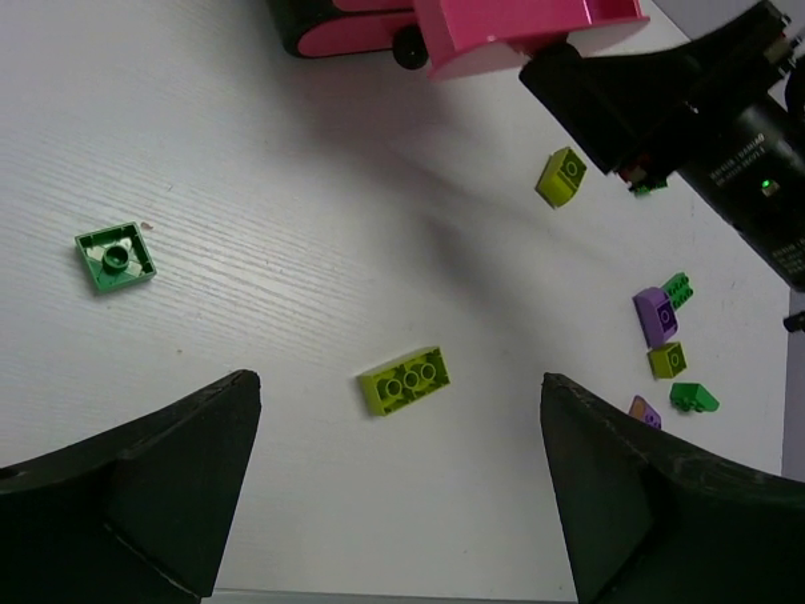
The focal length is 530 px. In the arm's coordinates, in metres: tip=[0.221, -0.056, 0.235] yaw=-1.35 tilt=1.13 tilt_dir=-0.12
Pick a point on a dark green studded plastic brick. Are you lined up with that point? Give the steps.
Dark green studded plastic brick: at (113, 252)
Spot straight below the gripper: (208, 389)
Gap right in the picture ≈ -0.061 m
Gap up in the picture ≈ 0.077 m
Picture right, in the arm's axes = (cos(yaw), sin(yaw)) = (cos(-1.35), sin(-1.35)) = (0.219, -0.976)
Picture up, in the arm's axes = (-sin(yaw), cos(yaw)) = (0.976, 0.219)
Move = gap right × picture right + gap up × picture up = -0.061 × (0.219, -0.976) + 0.077 × (0.976, 0.219) = (0.062, 0.076) m
Goal = tip + move = (0.221, -0.056) + (0.062, 0.076) = (0.283, 0.020) m
Length of the move = √(0.062² + 0.076²) = 0.098 m
Lined up (within 0.02 m)? 0.098 ≥ 0.02, so no
